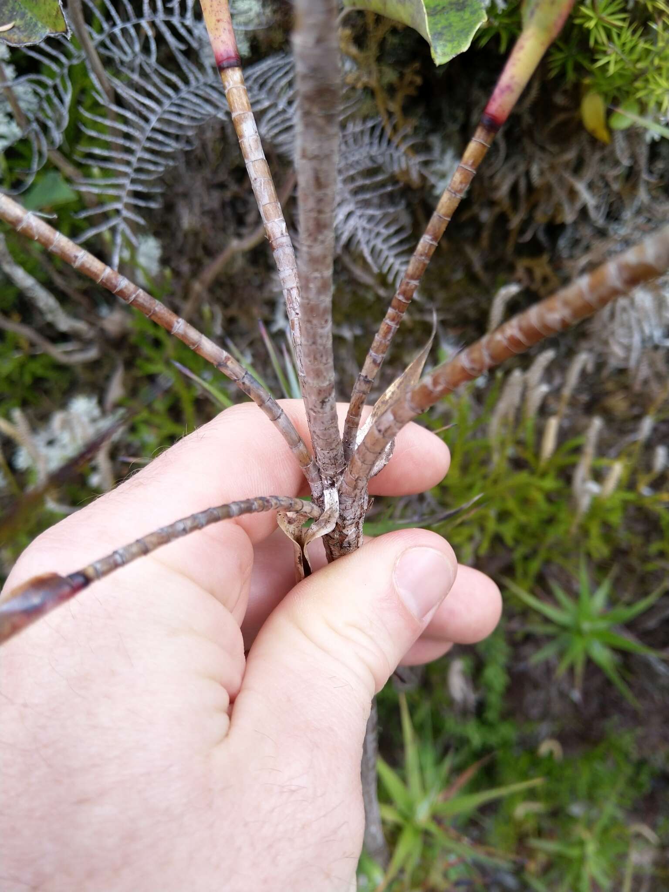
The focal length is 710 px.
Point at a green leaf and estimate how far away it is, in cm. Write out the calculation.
Location: (411, 753)
Edges: (402, 694), (416, 803)
Size in the image = √((416 - 402)² + (803 - 694)²) = 110 px
Real size ≈ 5.7 cm
Depth = focal length × real size / size in the image = 710 × 5.7 / 110 = 36.8 cm
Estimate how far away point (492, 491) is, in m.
0.325
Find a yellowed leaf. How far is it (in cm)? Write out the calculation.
Location: (595, 116)
Edges: (588, 93), (602, 142)
Size in the image = √((602 - 588)² + (142 - 93)²) = 51 px
Real size ≈ 1.8 cm
Depth = focal length × real size / size in the image = 710 × 1.8 / 51 = 25.1 cm
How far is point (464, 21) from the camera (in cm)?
18.1
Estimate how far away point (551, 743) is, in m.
0.390
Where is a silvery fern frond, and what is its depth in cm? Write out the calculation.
Location: (143, 139)
Edges: (82, 241), (186, 59)
Size in the image = √((186 - 82)² + (241 - 59)²) = 210 px
Real size ≈ 7.9 cm
Depth = focal length × real size / size in the image = 710 × 7.9 / 210 = 26.7 cm
